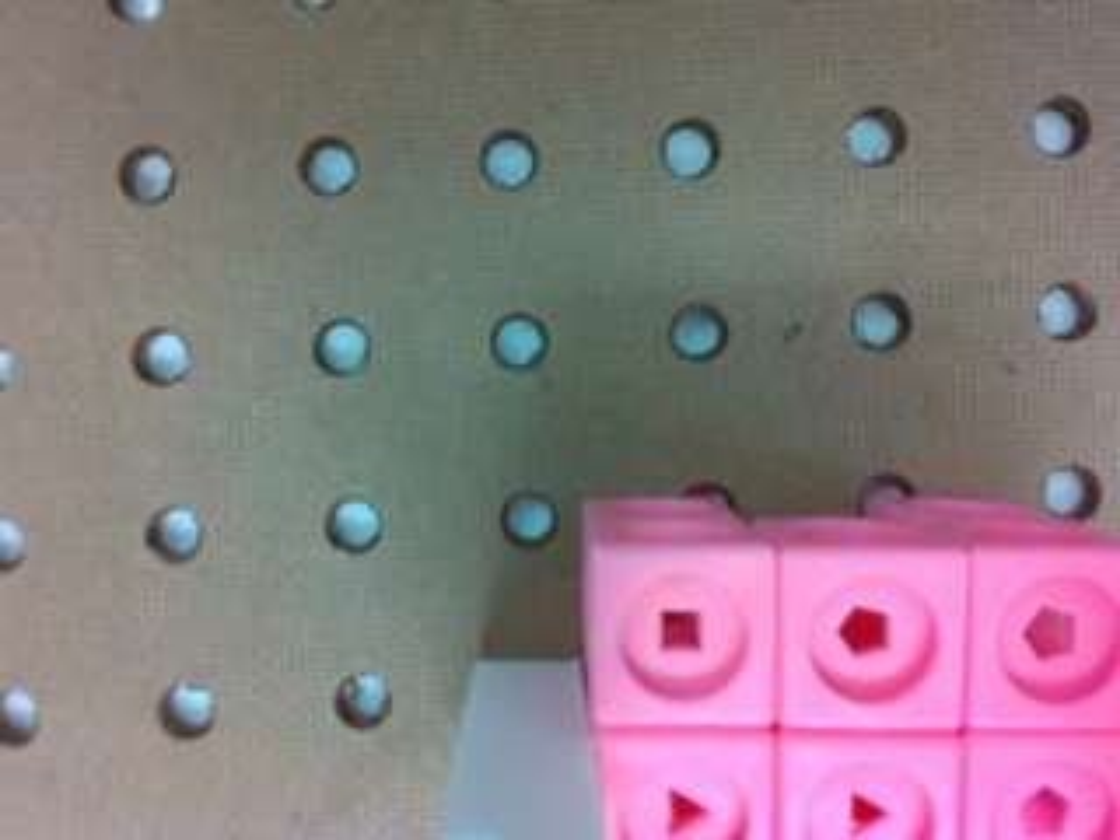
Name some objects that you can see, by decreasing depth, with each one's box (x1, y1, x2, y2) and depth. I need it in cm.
1. brown pegboard: [0, 0, 1120, 840], 15.0 cm
2. pink plastic cube: [872, 497, 1054, 525], 14.1 cm

